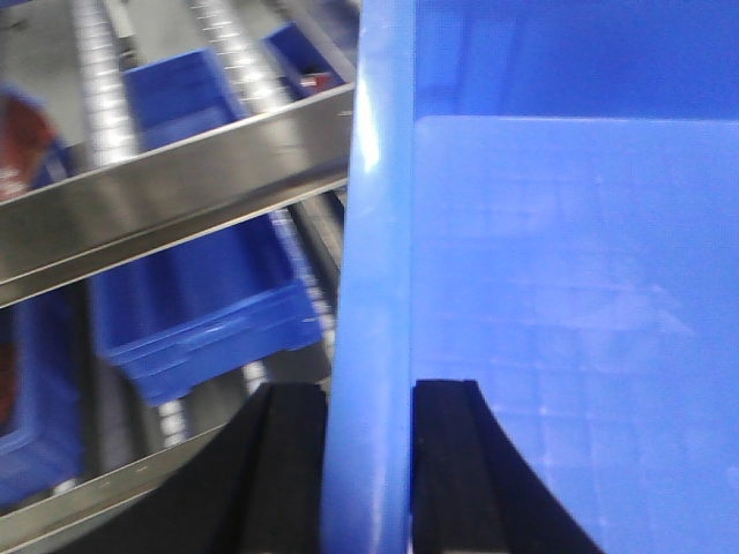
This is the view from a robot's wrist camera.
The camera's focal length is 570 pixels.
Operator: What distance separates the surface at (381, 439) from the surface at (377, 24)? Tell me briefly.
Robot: From the surface at (381, 439) to the surface at (377, 24) it is 14 centimeters.
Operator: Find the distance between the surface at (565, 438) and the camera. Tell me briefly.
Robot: The depth of the surface at (565, 438) is 25 centimeters.
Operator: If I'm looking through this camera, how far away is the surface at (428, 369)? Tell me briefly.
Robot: The surface at (428, 369) has a depth from the camera of 28 centimeters.
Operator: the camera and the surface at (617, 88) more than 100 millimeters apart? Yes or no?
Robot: Yes
